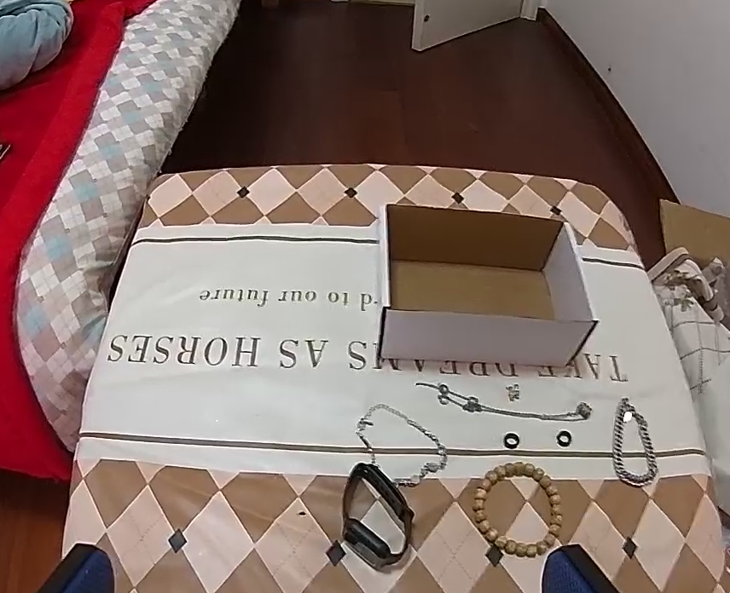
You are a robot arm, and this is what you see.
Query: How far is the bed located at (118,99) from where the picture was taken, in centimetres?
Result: 69.4 centimetres
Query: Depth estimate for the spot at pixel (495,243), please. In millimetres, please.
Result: 509 millimetres
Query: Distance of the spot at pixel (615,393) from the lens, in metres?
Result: 0.446 metres
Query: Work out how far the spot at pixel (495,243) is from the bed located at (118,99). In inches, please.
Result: 23.0 inches
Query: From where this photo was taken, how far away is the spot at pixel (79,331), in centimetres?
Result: 49.0 centimetres
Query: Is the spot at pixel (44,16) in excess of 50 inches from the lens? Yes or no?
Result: no
